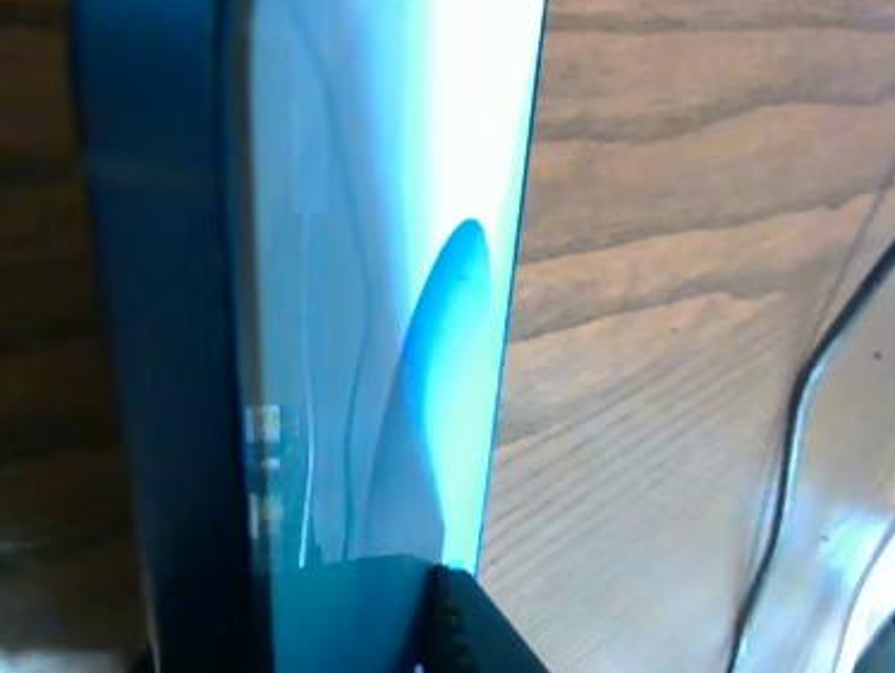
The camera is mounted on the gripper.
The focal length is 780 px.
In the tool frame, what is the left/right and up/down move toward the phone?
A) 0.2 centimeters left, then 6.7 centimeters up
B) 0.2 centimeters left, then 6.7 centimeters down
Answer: A) 0.2 centimeters left, then 6.7 centimeters up
